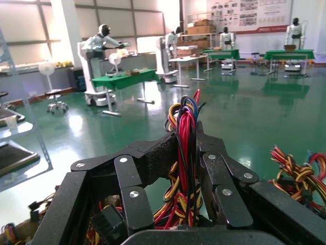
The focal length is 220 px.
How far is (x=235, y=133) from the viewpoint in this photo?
3.043 meters

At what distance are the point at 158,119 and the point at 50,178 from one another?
2.595 meters

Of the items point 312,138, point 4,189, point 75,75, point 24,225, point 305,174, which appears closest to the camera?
point 305,174

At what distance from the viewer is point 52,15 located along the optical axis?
608.7 centimetres

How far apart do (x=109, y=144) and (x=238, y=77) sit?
459.0cm

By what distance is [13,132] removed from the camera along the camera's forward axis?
159.8 centimetres

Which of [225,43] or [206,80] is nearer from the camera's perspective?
[206,80]

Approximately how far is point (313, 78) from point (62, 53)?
22.166ft

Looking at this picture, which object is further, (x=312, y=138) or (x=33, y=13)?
(x=33, y=13)

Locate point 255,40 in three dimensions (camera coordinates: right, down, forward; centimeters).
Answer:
(328.0, -288.2, 770.2)

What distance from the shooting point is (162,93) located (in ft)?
17.086

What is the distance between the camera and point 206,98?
467.2 cm

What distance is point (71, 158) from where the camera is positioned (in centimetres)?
270.4

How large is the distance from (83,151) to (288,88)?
439.8cm

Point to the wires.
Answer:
[185, 127]

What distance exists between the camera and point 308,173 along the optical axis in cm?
35.8

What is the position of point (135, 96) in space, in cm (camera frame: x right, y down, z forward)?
(-63.2, -60.4, 516.7)

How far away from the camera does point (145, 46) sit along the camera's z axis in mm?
8351
